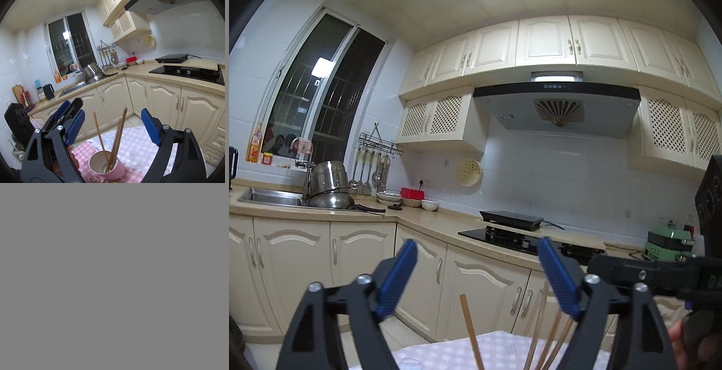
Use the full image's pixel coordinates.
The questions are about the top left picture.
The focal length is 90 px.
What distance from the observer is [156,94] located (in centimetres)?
76.2

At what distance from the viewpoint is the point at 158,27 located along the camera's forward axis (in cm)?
90.2

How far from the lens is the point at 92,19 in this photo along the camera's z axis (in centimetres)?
135.8

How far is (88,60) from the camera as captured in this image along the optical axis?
5.316 ft

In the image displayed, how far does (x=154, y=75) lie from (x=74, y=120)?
789mm

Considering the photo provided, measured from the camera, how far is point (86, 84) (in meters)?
1.259

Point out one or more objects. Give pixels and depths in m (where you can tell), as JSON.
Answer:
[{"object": "checked cloth", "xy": [134, 142], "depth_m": 0.292}, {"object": "chopsticks", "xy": [116, 143]}, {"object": "pink cup", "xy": [120, 170]}]

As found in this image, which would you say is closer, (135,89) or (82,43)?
(135,89)

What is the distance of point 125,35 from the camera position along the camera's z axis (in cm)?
119.2

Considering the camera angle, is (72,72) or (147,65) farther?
(72,72)

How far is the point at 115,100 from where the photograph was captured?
1.227 m

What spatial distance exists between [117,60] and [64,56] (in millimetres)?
1071

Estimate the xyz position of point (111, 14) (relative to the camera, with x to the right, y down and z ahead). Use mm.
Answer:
(-37, -1181, 1053)

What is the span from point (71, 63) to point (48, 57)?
0.497 meters

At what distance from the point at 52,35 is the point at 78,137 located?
6.445 feet

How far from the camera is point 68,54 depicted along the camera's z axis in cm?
143.7

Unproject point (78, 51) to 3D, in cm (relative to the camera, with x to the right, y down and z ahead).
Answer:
(-67.4, -68.4, 150.3)

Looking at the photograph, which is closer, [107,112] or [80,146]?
[80,146]
